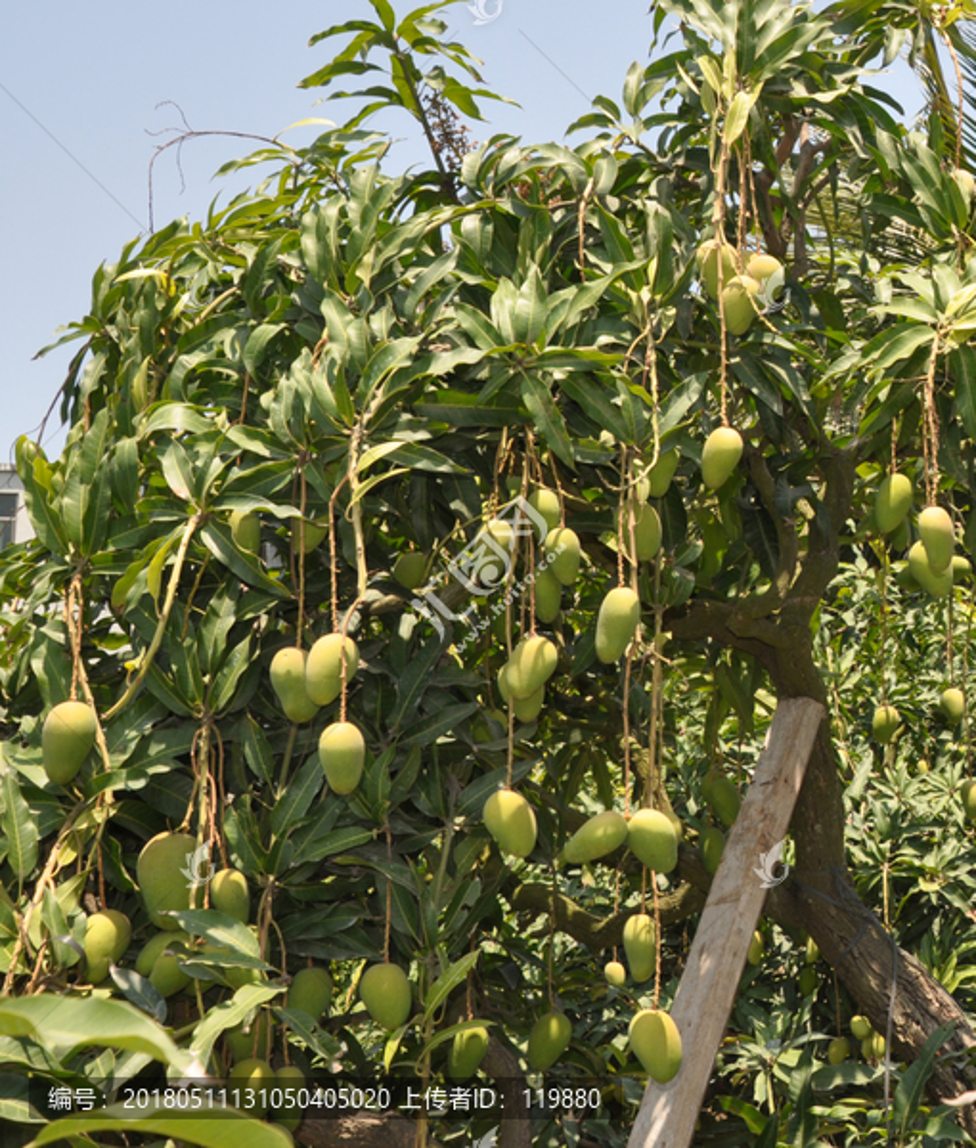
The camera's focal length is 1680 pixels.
the leaning wooden post width estimate: 7 cm
the green mango at 165,877 real-world length: 11 cm
grip width for the cluster of mangoes at 737,284: 11 cm
farther of the green mango at 165,877 and the leaning wooden post: the leaning wooden post
viewer distance to the green leaf at 39,496: 203 cm
